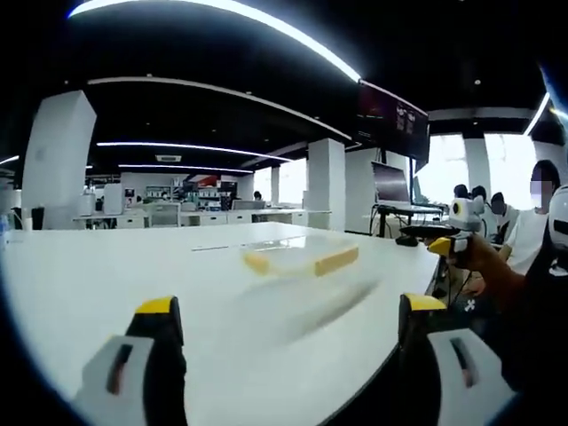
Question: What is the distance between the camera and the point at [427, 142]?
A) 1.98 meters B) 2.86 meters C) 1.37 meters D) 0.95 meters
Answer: D

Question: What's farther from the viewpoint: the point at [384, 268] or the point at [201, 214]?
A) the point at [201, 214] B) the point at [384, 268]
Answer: A

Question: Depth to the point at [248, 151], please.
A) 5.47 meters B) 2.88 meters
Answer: A

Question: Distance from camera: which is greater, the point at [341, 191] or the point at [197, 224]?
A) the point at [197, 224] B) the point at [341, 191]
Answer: B

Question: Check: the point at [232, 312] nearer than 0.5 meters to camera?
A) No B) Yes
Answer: B

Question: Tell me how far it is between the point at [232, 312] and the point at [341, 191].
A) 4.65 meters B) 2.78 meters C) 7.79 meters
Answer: A

